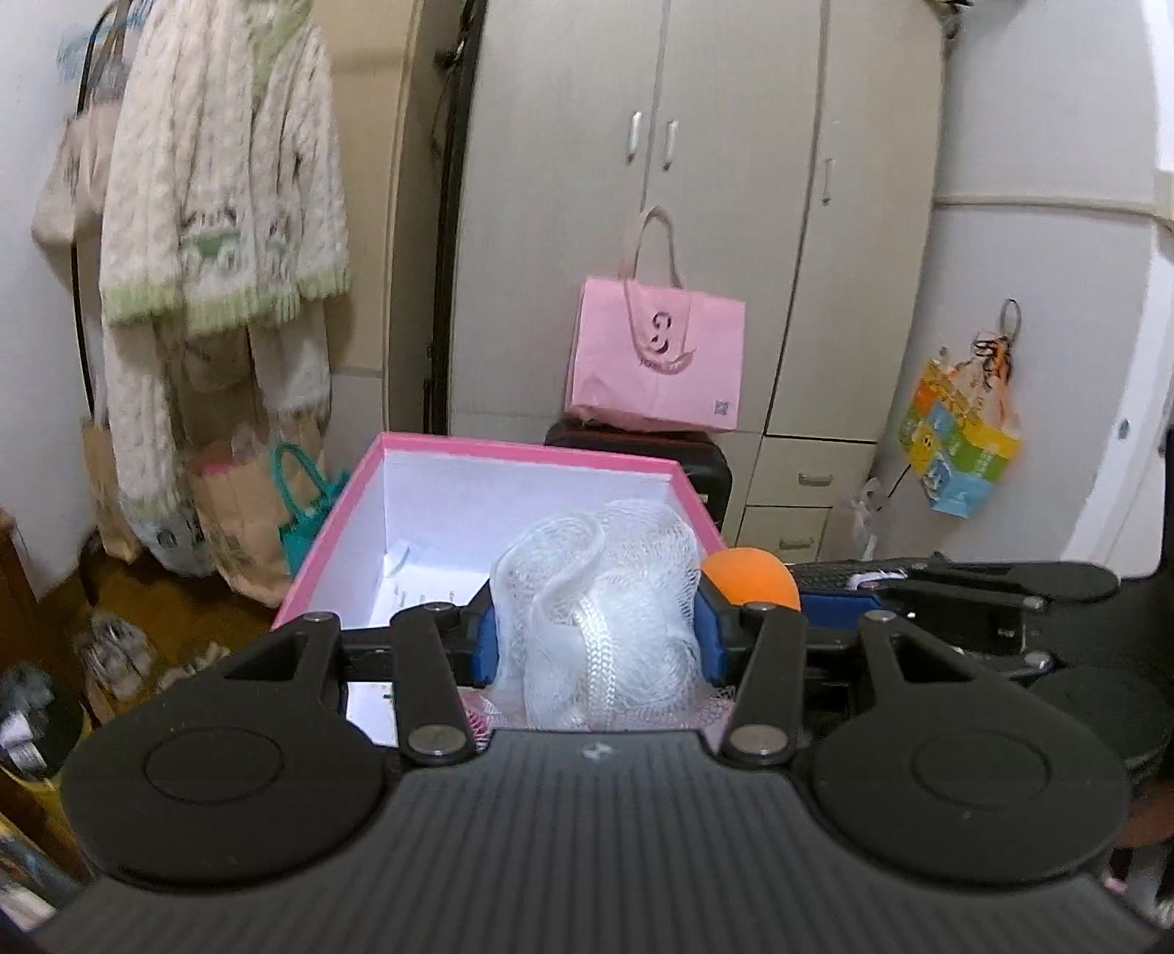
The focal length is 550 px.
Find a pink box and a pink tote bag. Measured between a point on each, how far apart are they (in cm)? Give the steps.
Pink box: at (422, 521), depth ≈ 36.8 cm
Pink tote bag: at (658, 356), depth ≈ 98.1 cm
Gap across the image ≈ 32.8 cm
Depth gap = 98.1 - 36.8 = 61.3 cm
Distance = √(gap across the image² + depth gap²) = √(32.8² + 61.3²) = 69.5 cm
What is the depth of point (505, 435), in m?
1.139
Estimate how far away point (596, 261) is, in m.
1.010
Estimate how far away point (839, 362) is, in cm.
114.8
